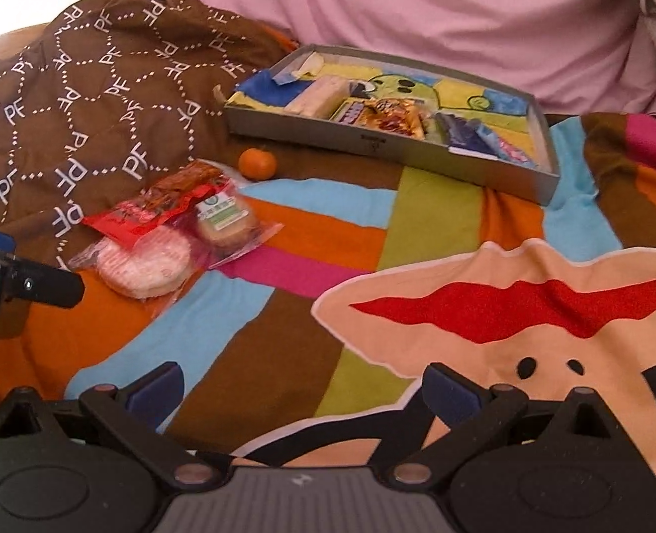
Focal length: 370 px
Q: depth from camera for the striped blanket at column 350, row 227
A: It's 0.307 m away.
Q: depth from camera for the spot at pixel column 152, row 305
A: It's 0.231 m away.
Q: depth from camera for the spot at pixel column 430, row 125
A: It's 0.393 m away.
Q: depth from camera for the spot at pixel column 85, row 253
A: It's 0.230 m away.
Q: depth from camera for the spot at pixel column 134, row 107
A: It's 0.324 m away.
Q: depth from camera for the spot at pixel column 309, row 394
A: It's 0.196 m away.
